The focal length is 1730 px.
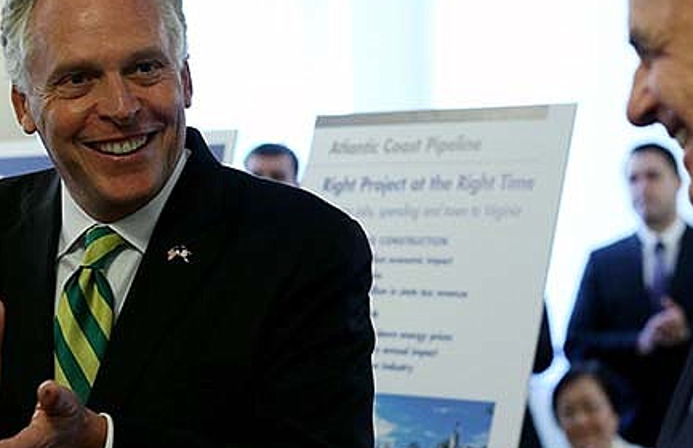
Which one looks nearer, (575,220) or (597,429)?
(597,429)

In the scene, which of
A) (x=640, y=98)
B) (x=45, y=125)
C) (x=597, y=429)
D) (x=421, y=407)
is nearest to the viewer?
(x=640, y=98)

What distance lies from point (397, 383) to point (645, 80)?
230cm

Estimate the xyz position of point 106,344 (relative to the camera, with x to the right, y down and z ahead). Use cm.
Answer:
(-31, 16, 223)

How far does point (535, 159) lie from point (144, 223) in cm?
153

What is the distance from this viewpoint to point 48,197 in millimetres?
2402

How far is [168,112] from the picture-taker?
2.28m

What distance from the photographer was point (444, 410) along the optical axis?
377 centimetres

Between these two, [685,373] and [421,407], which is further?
[421,407]

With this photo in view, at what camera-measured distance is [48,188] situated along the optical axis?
7.99ft

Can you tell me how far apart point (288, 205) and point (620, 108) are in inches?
189

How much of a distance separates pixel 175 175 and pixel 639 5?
2.91 feet

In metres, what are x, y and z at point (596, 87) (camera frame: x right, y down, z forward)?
(1.03, -0.56, 7.11)

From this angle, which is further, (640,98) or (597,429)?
(597,429)

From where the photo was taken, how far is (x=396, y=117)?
4008 mm

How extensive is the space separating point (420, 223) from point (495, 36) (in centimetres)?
430

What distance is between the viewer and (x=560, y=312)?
764 cm

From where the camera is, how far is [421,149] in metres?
3.93

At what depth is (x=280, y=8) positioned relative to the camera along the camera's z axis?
894 centimetres

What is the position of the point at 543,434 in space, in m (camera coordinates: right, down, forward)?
(0.80, 0.85, 6.99)

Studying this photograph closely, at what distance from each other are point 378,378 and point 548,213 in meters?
0.60

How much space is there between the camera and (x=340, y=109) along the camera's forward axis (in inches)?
356

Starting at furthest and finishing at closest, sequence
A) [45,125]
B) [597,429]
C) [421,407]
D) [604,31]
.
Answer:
1. [604,31]
2. [597,429]
3. [421,407]
4. [45,125]
